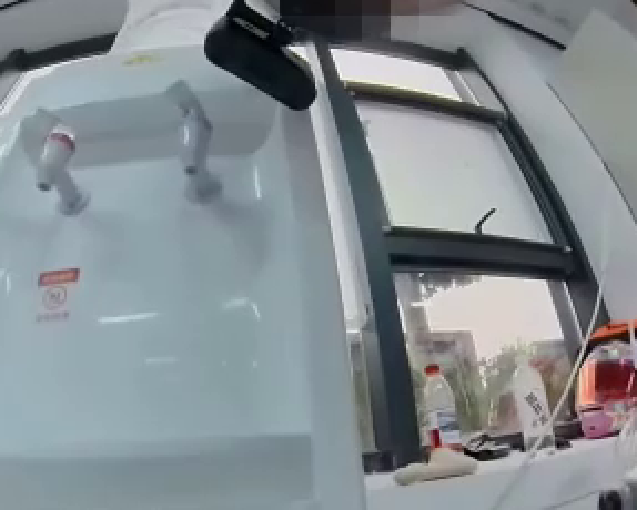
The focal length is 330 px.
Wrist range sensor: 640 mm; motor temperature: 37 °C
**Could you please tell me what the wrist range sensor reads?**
640 mm

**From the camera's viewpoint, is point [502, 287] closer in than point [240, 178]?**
no

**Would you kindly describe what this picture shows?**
A white water dispenser stands beside a dark-framed window, with bottles and other items on the windowsill and a black rounded object at the top.

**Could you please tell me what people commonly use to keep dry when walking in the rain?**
An umbrella

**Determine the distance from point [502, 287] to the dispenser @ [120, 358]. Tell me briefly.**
Between point [502, 287] and the dispenser @ [120, 358], the distance is 50.4 inches.

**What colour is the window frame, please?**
Dark grey

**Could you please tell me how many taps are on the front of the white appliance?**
There are two taps on it.

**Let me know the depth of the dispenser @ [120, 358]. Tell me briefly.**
From where the picture was taken, the dispenser @ [120, 358] is about 7.2 inches away.

